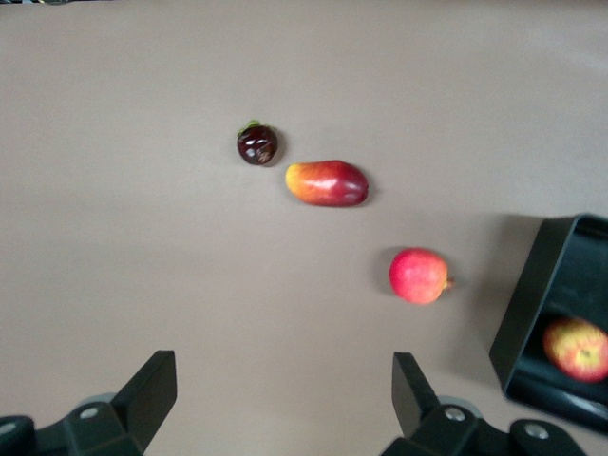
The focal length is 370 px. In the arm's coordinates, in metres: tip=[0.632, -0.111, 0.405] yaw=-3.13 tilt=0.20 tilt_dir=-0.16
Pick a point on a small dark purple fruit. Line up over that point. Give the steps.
Small dark purple fruit: pixel (256, 144)
Spot straight below the gripper: (354, 257)
Error right in the picture ≈ -0.136 m
Error up in the picture ≈ 0.170 m
Picture right, in the arm's axes = (cos(yaw), sin(yaw)) = (cos(-3.13), sin(-3.13)) = (-1.000, -0.012)
Picture up, in the arm's axes = (-sin(yaw), cos(yaw)) = (0.012, -1.000)
Move = error right * picture right + error up * picture up = -0.136 * (-1.000, -0.012) + 0.170 * (0.012, -1.000) = (0.138, -0.168) m
New position = tip + move = (0.632, -0.111) + (0.138, -0.168) = (0.770, -0.279) m
Length of the move = sqrt(0.138^2 + (-0.168)^2) = 0.217 m
Lined up to begin with (within 0.02 m)? 0.217 >= 0.02, so no
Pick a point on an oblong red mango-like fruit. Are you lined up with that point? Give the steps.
Oblong red mango-like fruit: pixel (327, 184)
Spot straight below the gripper: (354, 257)
Error right in the picture ≈ -0.032 m
Error up in the picture ≈ 0.108 m
Picture right, in the arm's axes = (cos(yaw), sin(yaw)) = (cos(-3.13), sin(-3.13)) = (-1.000, -0.012)
Picture up, in the arm's axes = (-sin(yaw), cos(yaw)) = (0.012, -1.000)
Move = error right * picture right + error up * picture up = -0.032 * (-1.000, -0.012) + 0.108 * (0.012, -1.000) = (0.033, -0.108) m
New position = tip + move = (0.632, -0.111) + (0.033, -0.108) = (0.665, -0.219) m
Length of the move = sqrt(0.033^2 + (-0.108)^2) = 0.113 m
Lined up (within 0.02 m)? 0.113 >= 0.02, so no
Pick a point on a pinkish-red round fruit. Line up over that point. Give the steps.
Pinkish-red round fruit: pixel (418, 275)
Spot straight below the gripper: (354, 257)
Error right in the picture ≈ 0.088 m
Error up in the picture ≈ -0.015 m
Picture right, in the arm's axes = (cos(yaw), sin(yaw)) = (cos(-3.13), sin(-3.13)) = (-1.000, -0.012)
Picture up, in the arm's axes = (-sin(yaw), cos(yaw)) = (0.012, -1.000)
Move = error right * picture right + error up * picture up = 0.088 * (-1.000, -0.012) + (-0.015) * (0.012, -1.000) = (-0.088, 0.014) m
New position = tip + move = (0.632, -0.111) + (-0.088, 0.014) = (0.544, -0.097) m
Length of the move = sqrt((-0.088)^2 + 0.014^2) = 0.089 m
Lined up to begin with (within 0.02 m)? 0.089 >= 0.02, so no
